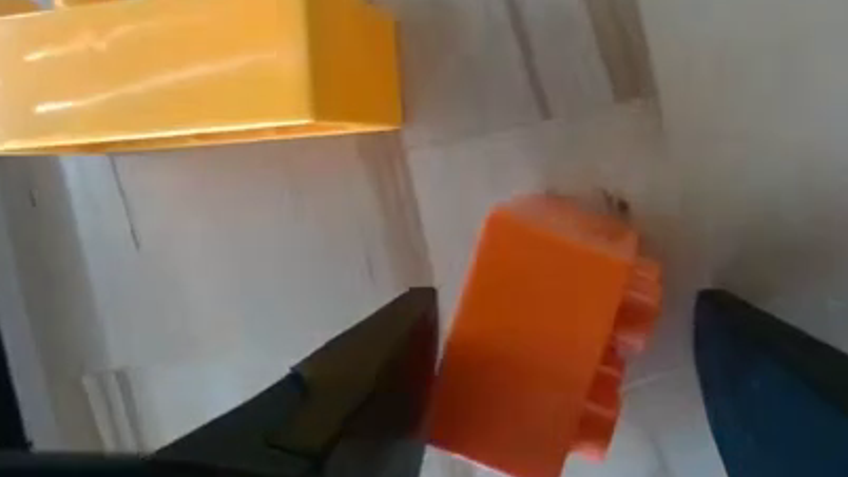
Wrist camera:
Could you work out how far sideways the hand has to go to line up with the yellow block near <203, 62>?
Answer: My estimate is 5 cm to the left.
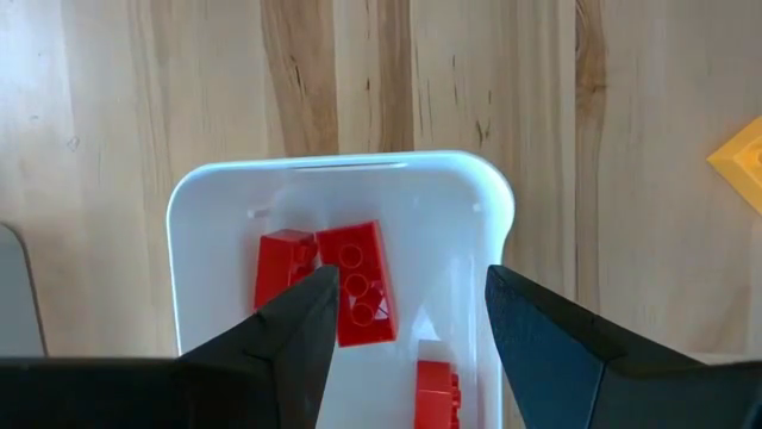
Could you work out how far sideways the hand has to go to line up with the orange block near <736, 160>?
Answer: My estimate is 16 cm to the right.
